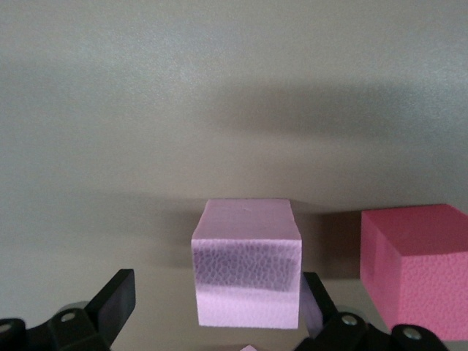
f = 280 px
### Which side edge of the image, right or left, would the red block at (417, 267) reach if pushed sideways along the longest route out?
left

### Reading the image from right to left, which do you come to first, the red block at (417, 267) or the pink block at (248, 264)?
the red block

